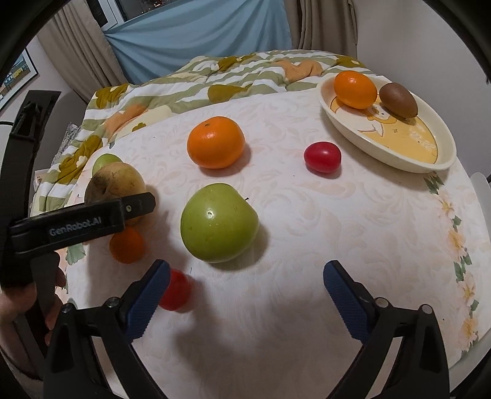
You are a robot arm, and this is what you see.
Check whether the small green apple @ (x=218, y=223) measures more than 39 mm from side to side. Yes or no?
yes

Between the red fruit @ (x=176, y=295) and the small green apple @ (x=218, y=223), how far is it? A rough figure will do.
~63 mm

